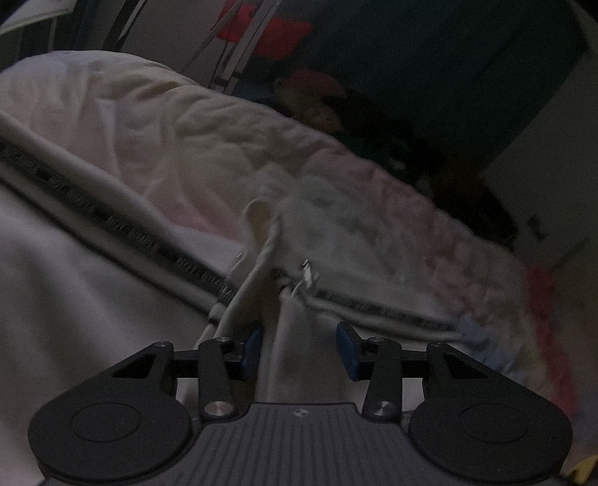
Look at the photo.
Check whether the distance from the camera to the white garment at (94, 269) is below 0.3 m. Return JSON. {"answer": true}
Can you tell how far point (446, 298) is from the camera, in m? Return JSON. {"answer_m": 0.402}
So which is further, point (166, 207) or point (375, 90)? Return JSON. {"answer": "point (375, 90)"}
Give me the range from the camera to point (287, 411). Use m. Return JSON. {"answer_m": 0.060}
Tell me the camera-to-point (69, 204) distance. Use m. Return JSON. {"answer_m": 0.119}
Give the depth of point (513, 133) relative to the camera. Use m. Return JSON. {"answer_m": 1.349}
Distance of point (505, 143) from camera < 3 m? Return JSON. {"answer": true}
